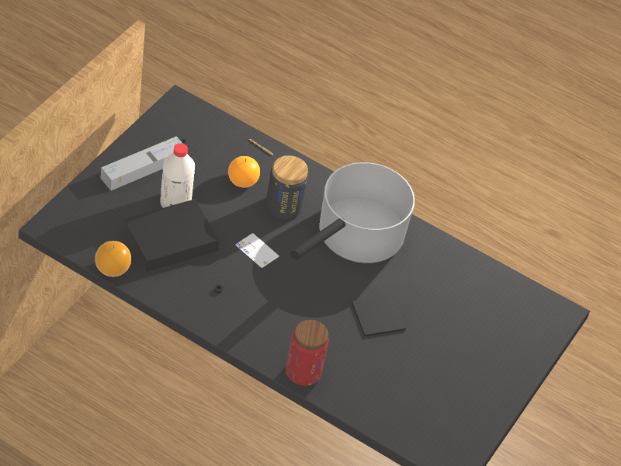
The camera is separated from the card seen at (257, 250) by three hundred sixty-eight centimetres.
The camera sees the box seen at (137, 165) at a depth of three hundred seventy-six centimetres.
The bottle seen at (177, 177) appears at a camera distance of three hundred sixty-four centimetres.
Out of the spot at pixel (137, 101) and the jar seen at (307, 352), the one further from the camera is the spot at pixel (137, 101).
